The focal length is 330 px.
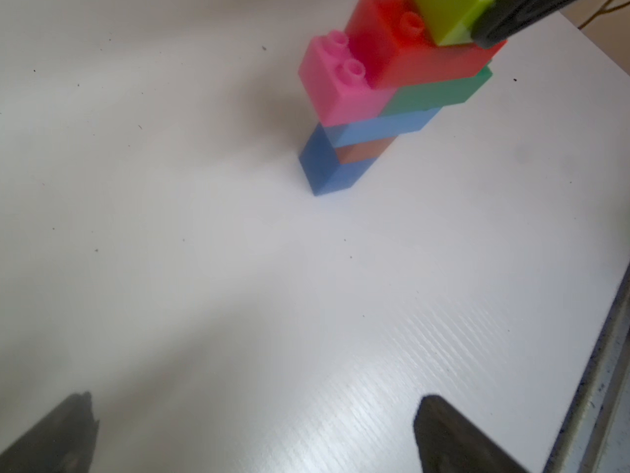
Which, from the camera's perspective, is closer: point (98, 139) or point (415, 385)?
point (98, 139)

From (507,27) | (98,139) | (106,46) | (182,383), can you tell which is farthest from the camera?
(106,46)

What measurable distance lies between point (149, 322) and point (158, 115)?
12.3cm

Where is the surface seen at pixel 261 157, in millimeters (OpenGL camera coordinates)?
(-38, 50, -219)

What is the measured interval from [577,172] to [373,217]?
0.241m

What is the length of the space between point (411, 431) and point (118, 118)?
24.1 centimetres

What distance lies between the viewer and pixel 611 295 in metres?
0.310

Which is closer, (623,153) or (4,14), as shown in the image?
(4,14)

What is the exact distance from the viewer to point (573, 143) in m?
0.378

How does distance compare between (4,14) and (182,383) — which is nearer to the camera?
(182,383)

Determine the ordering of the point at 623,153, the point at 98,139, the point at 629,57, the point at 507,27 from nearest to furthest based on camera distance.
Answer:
the point at 507,27 → the point at 98,139 → the point at 623,153 → the point at 629,57

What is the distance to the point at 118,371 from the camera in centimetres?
14.4

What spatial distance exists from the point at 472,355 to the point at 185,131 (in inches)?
8.94

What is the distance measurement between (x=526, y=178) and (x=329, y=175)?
0.208 meters

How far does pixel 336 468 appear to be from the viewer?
6.81 inches

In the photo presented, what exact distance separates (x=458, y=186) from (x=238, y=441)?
0.771 feet

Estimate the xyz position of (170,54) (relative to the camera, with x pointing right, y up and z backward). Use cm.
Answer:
(-10.4, 12.2, -21.8)

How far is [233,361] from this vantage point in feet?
0.552

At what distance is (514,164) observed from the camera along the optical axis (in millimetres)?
326

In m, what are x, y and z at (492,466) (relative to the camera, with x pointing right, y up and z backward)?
(0.035, -0.044, -0.077)

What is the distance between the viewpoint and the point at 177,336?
0.525 ft

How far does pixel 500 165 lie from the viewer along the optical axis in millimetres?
318

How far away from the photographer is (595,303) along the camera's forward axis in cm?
30.0
